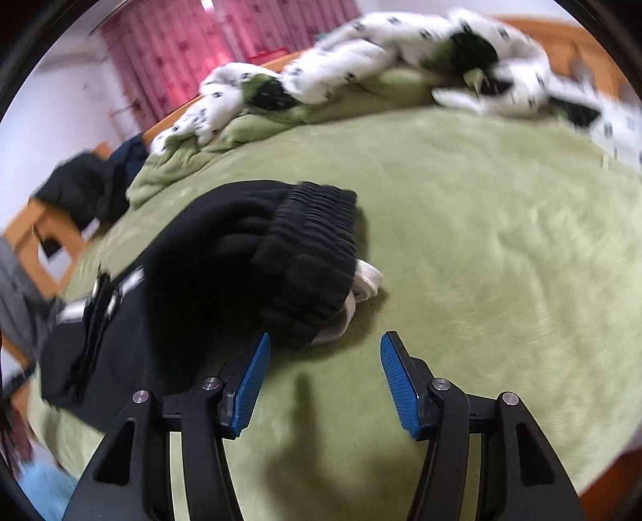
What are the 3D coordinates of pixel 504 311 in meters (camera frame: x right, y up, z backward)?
(0.115, -0.025, -0.128)

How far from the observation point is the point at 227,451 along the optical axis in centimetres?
12.4

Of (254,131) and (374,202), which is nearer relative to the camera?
(374,202)

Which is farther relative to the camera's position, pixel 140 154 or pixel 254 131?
pixel 140 154

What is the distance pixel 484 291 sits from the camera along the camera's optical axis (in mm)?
143

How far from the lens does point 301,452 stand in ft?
0.38

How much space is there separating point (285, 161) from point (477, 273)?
0.40 m

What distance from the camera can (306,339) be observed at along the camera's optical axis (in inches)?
5.77

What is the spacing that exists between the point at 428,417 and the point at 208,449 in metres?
0.07

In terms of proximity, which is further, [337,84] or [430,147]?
[337,84]

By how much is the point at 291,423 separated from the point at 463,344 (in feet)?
0.37

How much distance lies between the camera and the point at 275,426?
13.0cm

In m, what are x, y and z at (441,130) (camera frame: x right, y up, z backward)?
(0.207, 0.256, -0.355)

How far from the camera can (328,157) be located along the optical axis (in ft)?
1.27

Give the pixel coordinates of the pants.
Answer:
(193, 281)

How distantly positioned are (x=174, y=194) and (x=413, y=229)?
0.67 m

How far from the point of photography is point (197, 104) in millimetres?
587

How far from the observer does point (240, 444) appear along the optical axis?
0.13m

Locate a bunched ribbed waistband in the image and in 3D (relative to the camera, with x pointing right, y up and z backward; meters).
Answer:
[313,257], at (-0.007, 0.009, -0.139)
